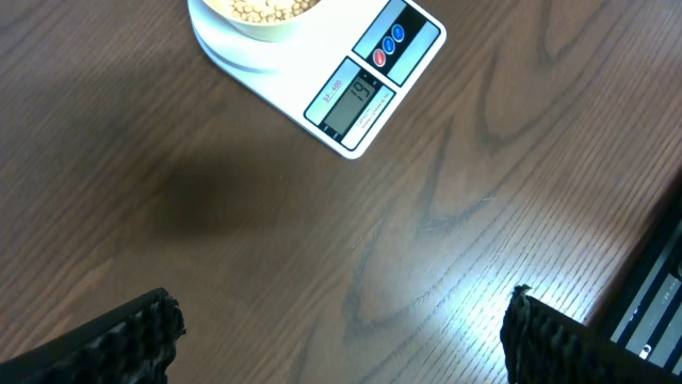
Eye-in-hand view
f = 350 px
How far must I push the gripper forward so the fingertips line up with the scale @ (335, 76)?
Still 9.8 in.

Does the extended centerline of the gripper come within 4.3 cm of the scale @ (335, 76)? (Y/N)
Y

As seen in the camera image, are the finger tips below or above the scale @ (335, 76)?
In the camera image, the finger tips are below the scale @ (335, 76).

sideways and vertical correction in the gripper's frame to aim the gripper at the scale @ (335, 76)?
Go 0.3 in left and 1.2 in up.

